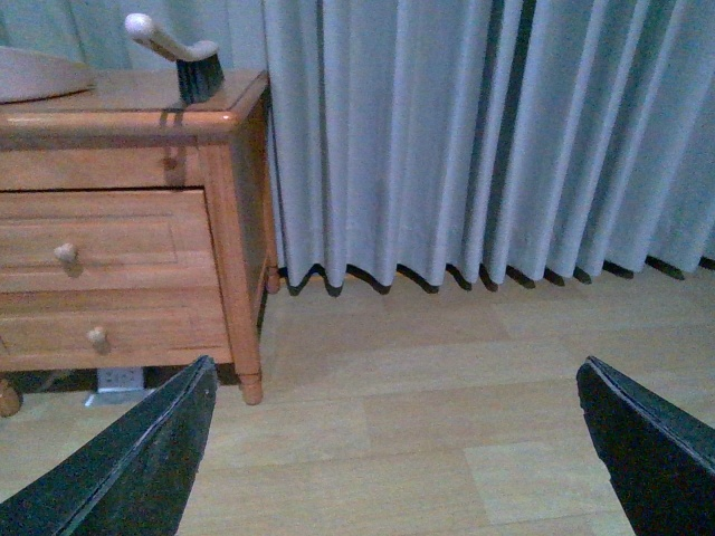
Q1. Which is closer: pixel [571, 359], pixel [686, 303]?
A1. Pixel [571, 359].

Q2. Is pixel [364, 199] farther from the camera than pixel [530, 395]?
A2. Yep.

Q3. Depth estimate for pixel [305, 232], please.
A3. Approximately 101.1 cm.

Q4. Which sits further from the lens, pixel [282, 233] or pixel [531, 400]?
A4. Pixel [282, 233].

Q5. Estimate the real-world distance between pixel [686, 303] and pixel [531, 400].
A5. Approximately 56.9 cm.

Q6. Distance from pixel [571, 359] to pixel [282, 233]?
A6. Approximately 67.9 cm.

